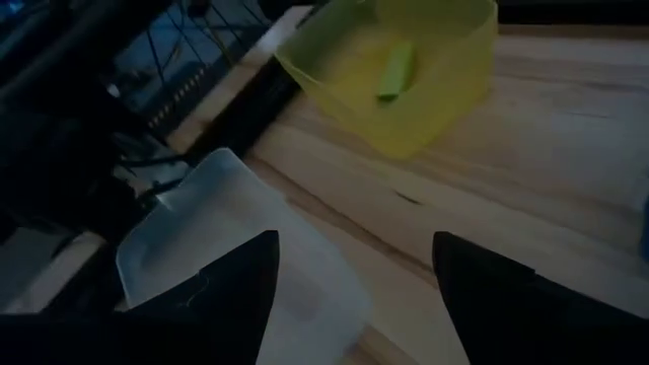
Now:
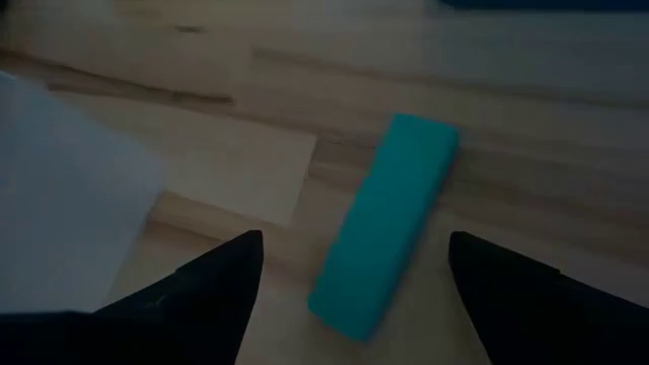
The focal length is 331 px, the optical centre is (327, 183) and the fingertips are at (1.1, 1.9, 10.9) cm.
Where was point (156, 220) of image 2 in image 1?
[361, 348]
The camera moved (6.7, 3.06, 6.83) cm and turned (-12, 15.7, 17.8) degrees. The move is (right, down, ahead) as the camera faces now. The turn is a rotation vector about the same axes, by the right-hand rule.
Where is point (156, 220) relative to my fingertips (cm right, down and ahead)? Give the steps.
In image 1: (361, 348)
Lens distortion: small
Corrected for the turn = (361, 348) rotated by (12, -15.7, -17.8) degrees = (307, 265)
Parallax in x = 307 − 156 = 151 px
Pixels from centre = 307 − 327 = -20 px
Depth = (focal length × move right − pixels from centre × move ahead) / parallax = (331 × 6.7 − (-20) × 6.83) / 151 = (2217.7 − (-136.6)) / 151 = 2354.3 / 151 = 15.6 cm
Right of the camera = (x − centre x) × depth / focal length = (156 − 327) × 15.6 / 331 = -8.1 cm
Down from the camera = (y − centre y) × depth / focal length = (220 − 183) × 15.6 / 331 = 1.7 cm
Offset = (right, down, depth) − fingertips = (-8.1, 1.7, 15.6) − (1.1, 1.9, 10.9) = (-9.2, -0.2, 4.7) cm
Between the fingers? no
